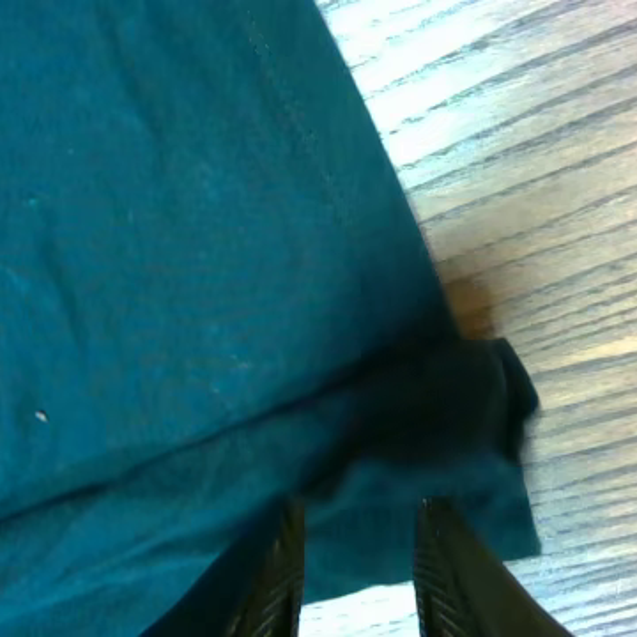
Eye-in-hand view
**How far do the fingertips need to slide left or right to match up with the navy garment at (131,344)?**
left: 7.1 centimeters

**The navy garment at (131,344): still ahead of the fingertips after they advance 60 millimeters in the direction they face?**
yep

